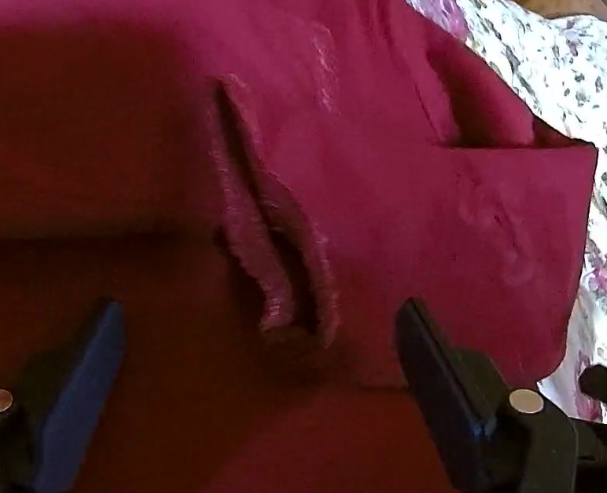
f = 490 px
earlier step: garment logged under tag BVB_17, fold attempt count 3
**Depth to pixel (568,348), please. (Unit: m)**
0.30

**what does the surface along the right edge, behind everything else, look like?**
white fabric with a floral print

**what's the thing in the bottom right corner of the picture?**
it's a black gripper finger with a round, light-coloured screw or disc on it.

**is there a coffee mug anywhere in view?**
no, there's no coffee mug in view.

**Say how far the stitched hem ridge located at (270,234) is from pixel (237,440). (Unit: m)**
0.06

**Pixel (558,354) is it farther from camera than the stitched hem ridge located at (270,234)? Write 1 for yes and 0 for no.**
1

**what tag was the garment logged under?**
tag BVB_17

